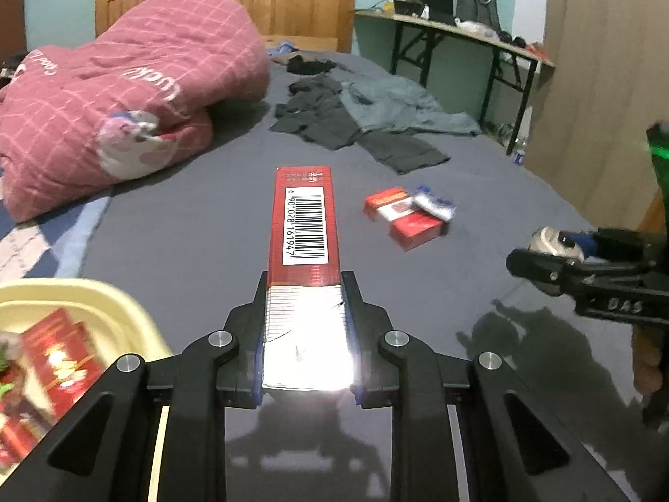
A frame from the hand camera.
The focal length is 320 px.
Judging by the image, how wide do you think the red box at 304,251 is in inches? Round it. 1
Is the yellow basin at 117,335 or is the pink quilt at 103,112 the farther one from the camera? pink quilt
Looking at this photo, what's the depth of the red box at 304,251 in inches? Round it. 4
